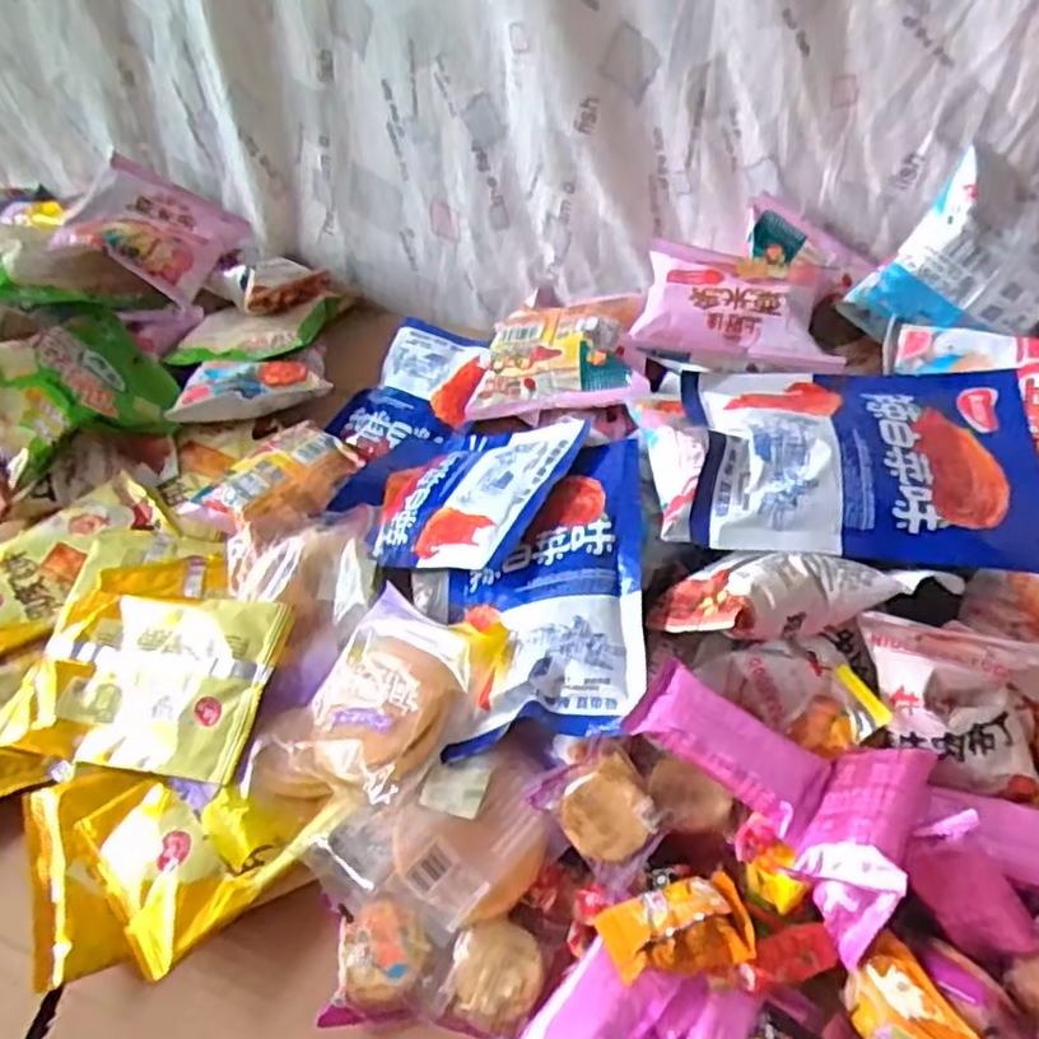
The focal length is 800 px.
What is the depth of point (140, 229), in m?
0.645
